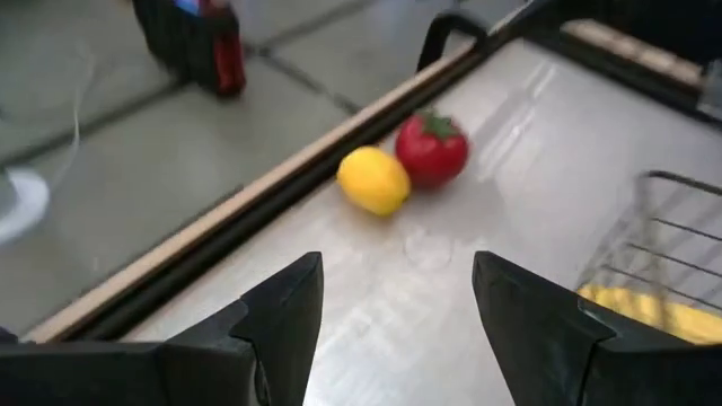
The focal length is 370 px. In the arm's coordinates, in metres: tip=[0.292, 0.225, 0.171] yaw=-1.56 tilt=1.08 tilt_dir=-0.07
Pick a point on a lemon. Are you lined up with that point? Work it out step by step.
Lemon: at (372, 176)
Where the gripper would land if it went straight down: below the picture
Error right in the picture ≈ 0.012 m
Error up in the picture ≈ 0.163 m
Picture right, in the arm's axes = (cos(yaw), sin(yaw)) = (cos(-1.56), sin(-1.56)) = (0.011, -1.000)
Picture up, in the arm's axes = (-sin(yaw), cos(yaw)) = (1.000, 0.011)
Move = error right × picture right + error up × picture up = 0.012 × (0.011, -1.000) + 0.163 × (1.000, 0.011) = (0.163, -0.010) m
Goal = tip + move = (0.292, 0.225) + (0.163, -0.010) = (0.455, 0.215) m
Distance to move = √(0.163² + (-0.010)²) = 0.163 m
Lined up (within 0.02 m)? 0.163 ≥ 0.02, so no
